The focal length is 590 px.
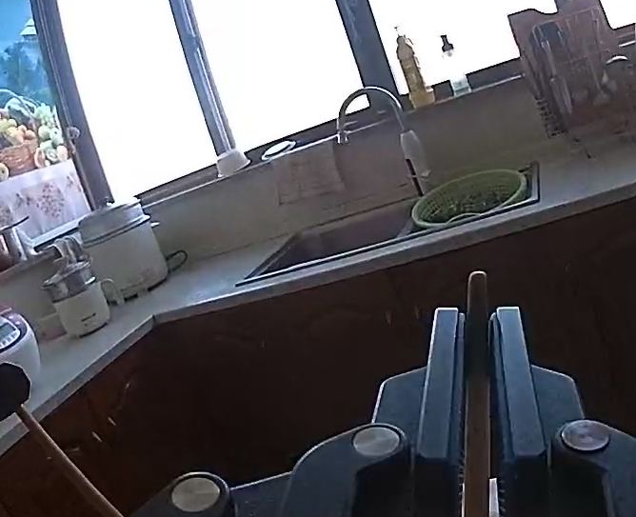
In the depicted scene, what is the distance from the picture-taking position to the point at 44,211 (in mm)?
2157

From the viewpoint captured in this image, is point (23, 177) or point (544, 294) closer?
point (544, 294)

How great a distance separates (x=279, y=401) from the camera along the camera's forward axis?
1.561 metres

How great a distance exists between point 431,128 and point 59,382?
4.121 ft

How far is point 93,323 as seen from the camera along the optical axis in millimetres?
1645

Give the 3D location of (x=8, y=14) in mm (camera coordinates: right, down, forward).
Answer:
(-1372, -924, 2077)

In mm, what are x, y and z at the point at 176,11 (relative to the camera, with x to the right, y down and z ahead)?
(-587, -910, 2087)

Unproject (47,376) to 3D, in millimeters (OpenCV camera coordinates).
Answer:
(-704, 313, 1371)

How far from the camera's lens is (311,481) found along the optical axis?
76 mm

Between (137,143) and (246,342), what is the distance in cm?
119.3

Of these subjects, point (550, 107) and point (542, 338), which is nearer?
point (542, 338)

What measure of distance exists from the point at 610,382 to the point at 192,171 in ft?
5.456

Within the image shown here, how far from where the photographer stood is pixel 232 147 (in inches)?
86.18

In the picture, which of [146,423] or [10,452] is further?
[146,423]

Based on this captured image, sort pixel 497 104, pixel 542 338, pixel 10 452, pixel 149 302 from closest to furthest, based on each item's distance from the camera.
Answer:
pixel 10 452
pixel 542 338
pixel 497 104
pixel 149 302

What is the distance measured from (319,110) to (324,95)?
0.188ft

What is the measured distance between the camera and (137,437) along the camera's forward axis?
1432 mm

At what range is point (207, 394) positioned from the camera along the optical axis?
165.0cm

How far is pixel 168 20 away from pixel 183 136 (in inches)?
17.95

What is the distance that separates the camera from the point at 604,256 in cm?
113.4

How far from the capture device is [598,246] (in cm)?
113.2

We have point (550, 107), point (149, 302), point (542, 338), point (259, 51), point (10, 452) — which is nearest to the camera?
point (10, 452)

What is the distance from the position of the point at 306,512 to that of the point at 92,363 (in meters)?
1.434
